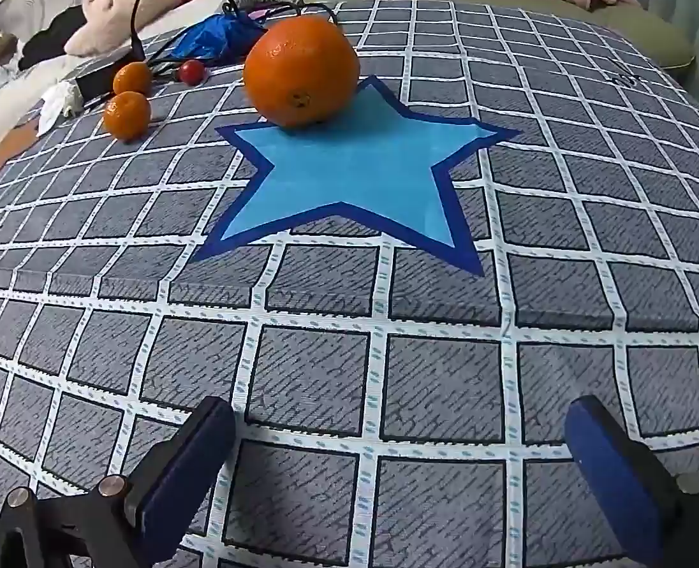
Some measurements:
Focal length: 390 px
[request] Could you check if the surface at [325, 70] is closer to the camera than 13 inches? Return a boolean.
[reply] True
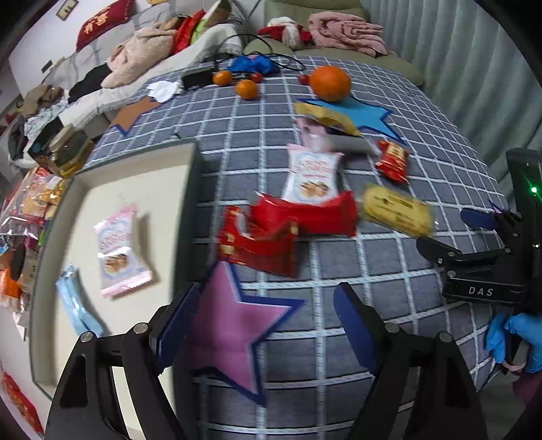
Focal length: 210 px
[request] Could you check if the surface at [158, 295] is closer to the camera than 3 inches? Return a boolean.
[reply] False
